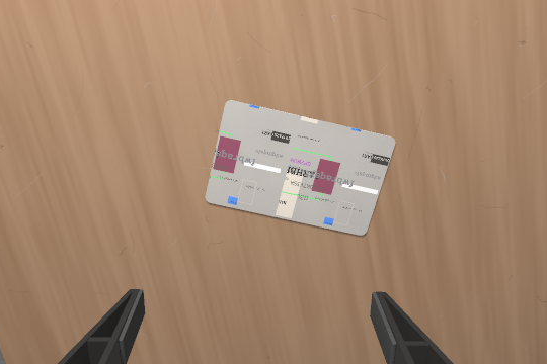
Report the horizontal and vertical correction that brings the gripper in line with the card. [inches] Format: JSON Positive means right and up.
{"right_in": 0.8, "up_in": 0.2}
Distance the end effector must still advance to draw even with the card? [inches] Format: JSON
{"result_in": 4.4}
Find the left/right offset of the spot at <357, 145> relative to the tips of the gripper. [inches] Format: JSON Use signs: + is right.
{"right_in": 1.9}
